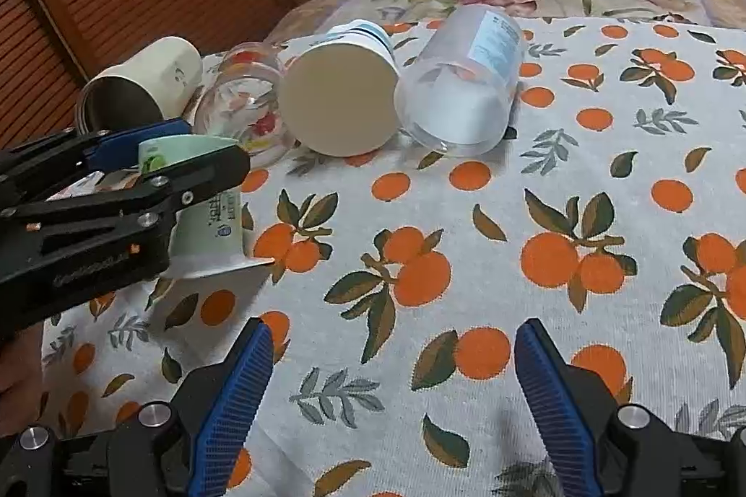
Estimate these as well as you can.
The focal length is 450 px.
The white paper cup at pixel (338, 89), as compared with the frosted plastic cup at pixel (454, 95), is found further to the left in the image.
If the robot picked up the white paper cup at pixel (338, 89), it would carry it to the orange-print cloth at pixel (683, 200) by moving it to the right in the frame.
Looking at the image, the white paper cup at pixel (338, 89) is positioned relative to the orange-print cloth at pixel (683, 200) in this vertical direction: up.
The frosted plastic cup at pixel (454, 95) is the target; the vertical direction the orange-print cloth at pixel (683, 200) needs to travel in the image is up.
